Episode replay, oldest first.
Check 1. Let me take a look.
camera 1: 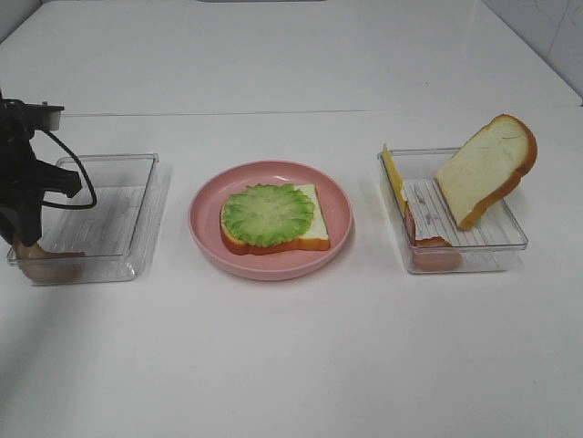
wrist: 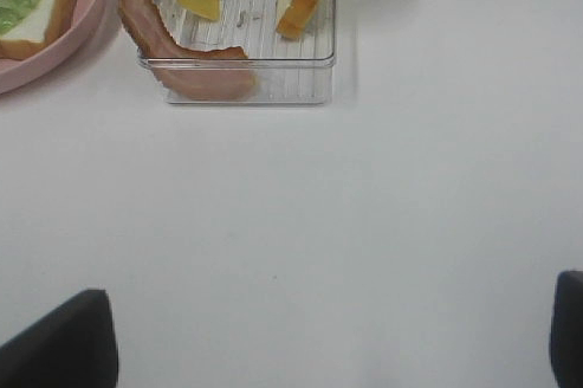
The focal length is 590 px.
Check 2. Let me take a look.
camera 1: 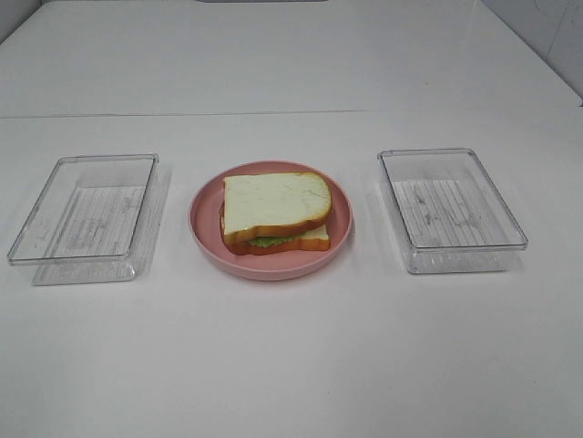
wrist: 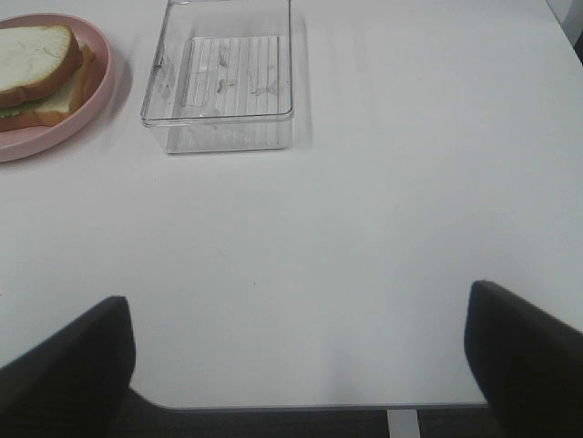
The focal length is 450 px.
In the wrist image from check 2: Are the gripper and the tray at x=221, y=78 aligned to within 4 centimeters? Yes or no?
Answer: no
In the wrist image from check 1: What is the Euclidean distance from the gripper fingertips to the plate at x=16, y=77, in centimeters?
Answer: 38.6
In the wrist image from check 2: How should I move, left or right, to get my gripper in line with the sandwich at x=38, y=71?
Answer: left
